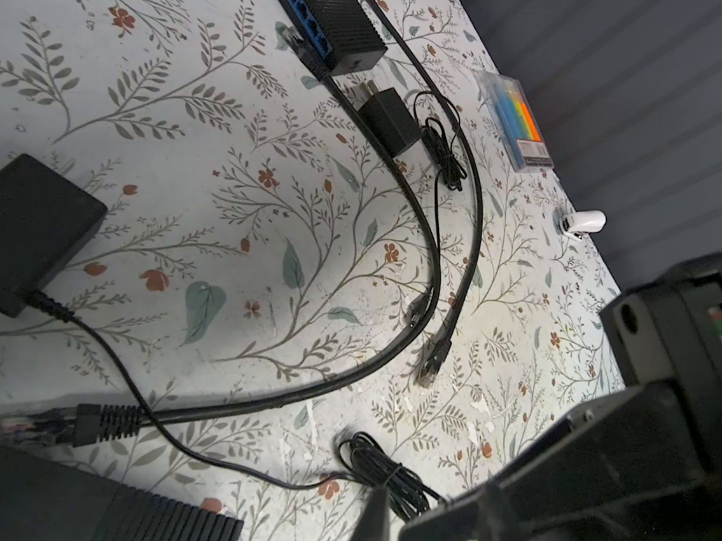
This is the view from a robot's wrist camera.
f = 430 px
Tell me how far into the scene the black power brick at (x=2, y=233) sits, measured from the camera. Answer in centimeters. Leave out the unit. 18.7
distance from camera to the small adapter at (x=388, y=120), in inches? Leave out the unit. 14.4
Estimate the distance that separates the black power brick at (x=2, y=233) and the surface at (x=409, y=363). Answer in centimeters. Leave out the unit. 22.6
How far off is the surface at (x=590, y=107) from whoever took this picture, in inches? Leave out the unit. 23.3
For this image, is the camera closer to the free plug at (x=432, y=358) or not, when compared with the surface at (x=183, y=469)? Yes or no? No.
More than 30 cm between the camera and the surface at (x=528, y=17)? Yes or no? Yes.
